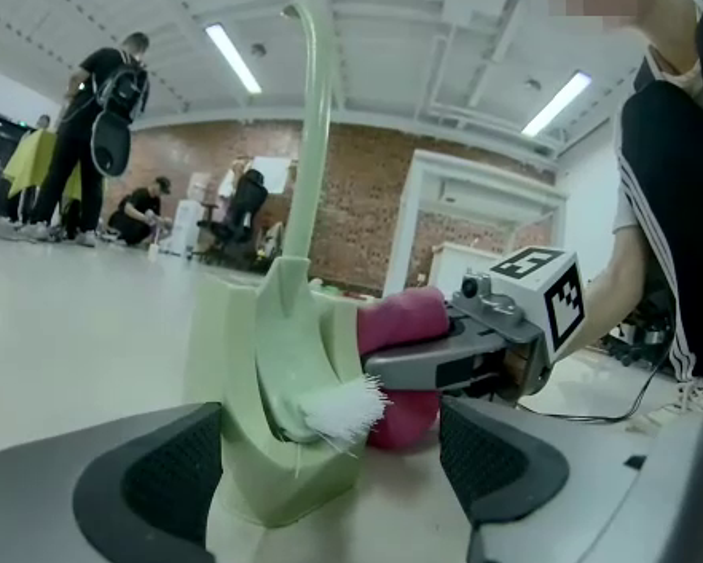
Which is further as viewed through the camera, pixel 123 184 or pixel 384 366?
pixel 123 184

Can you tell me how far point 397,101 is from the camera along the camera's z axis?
123.23 inches

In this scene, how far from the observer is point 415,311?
0.541 ft

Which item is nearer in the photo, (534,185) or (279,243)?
(534,185)

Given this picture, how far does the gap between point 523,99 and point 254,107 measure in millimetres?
4081

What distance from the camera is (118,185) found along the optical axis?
3569mm

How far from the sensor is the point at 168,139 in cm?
352.5

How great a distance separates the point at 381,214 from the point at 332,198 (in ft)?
2.403

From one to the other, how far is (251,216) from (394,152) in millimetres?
2231

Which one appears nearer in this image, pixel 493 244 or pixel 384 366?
pixel 384 366

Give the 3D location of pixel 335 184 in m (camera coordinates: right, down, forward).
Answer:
(-0.216, -1.397, 3.314)

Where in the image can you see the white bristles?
[340, 413]

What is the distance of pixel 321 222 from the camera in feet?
10.878

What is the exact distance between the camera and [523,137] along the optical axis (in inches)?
115.48

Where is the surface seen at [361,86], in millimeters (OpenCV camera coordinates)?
(183, -2841, 2982)

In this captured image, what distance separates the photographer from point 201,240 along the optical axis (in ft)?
10.463

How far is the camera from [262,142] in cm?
339.5

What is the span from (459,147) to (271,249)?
3087 mm
